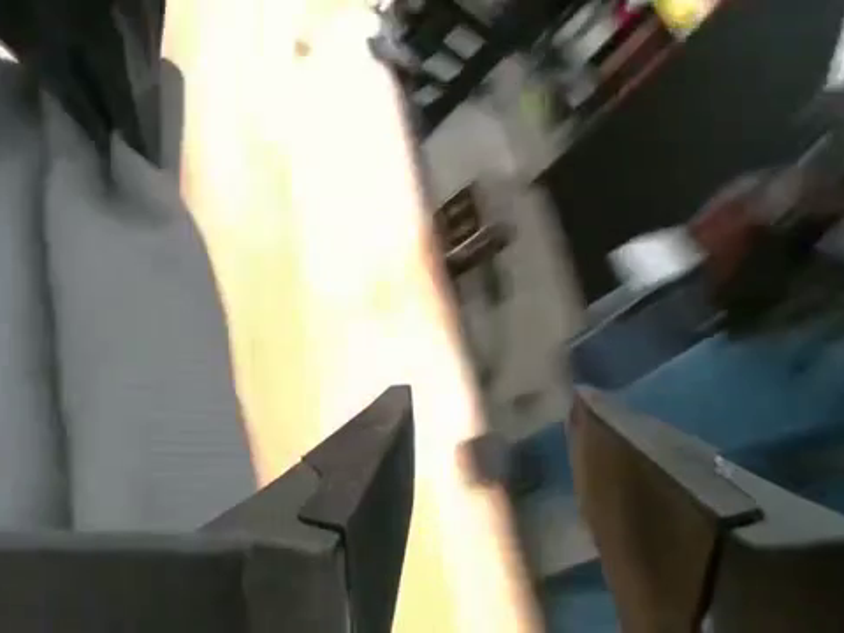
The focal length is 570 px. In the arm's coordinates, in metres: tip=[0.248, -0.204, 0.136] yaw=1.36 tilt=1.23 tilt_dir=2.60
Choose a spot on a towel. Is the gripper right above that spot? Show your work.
Towel: pixel (29, 317)
Where the gripper would land: (152, 609)
Gap right in the image ~ -0.080 m
Gap up in the image ~ 0.088 m
Image right, in the arm's axes = (cos(yaw), sin(yaw)) = (cos(1.36), sin(1.36)) = (0.209, 0.978)
Image up, in the arm's axes = (-sin(yaw), cos(yaw)) = (-0.978, 0.209)
Move = gap right * image right + gap up * image up = -0.080 * (0.209, 0.978) + 0.088 * (-0.978, 0.209) = (-0.103, -0.060) m
Goal = tip + move = (0.248, -0.204) + (-0.103, -0.060) = (0.145, -0.264) m
Length of the move = sqrt((-0.103)**2 + (-0.060)**2) = 0.119 m
Lined up (within 0.02 m)? 0.119 >= 0.02, so no
